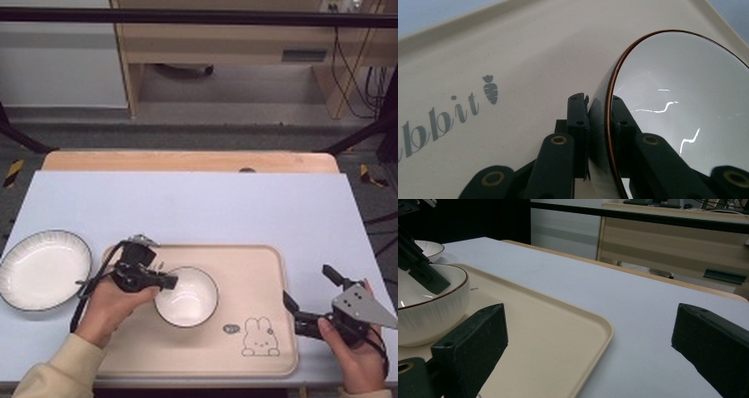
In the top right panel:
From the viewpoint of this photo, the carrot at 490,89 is 126 mm away.
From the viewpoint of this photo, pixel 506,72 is 133 mm away.
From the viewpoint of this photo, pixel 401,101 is 107 mm away.
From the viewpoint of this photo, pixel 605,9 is 183 mm away.
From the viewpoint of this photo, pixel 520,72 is 136 mm away.
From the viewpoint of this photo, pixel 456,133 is 112 mm away.
